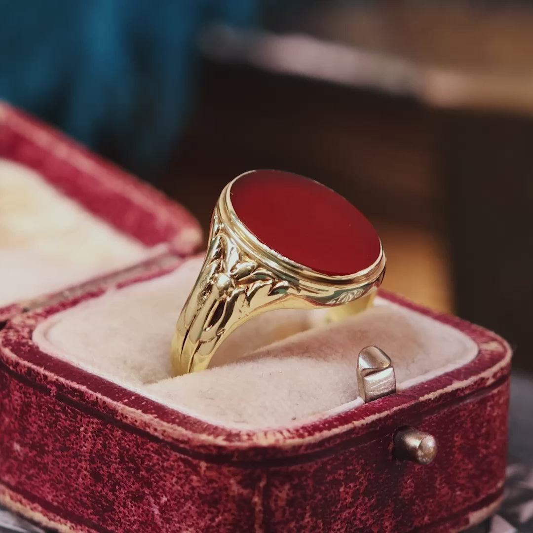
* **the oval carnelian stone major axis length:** 0.6 inches
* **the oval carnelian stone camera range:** 4.6 inches
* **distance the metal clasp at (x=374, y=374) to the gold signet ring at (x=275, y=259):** 0.5 inches
